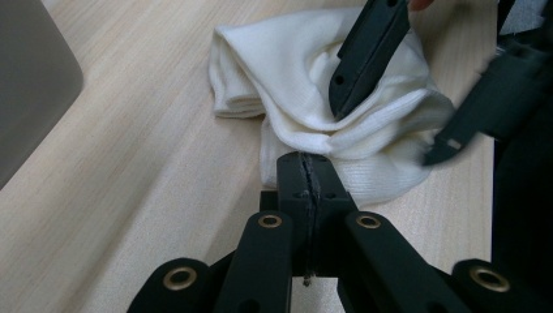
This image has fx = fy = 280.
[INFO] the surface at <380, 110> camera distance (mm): 91
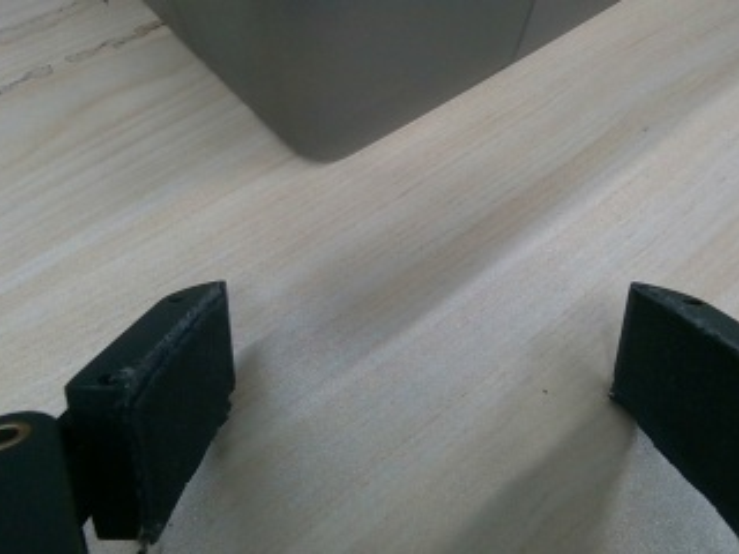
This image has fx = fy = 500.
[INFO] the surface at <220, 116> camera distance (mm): 143
